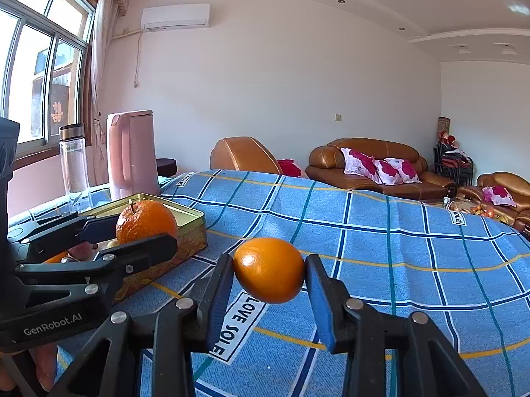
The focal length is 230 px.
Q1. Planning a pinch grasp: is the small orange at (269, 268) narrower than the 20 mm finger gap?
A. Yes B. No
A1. B

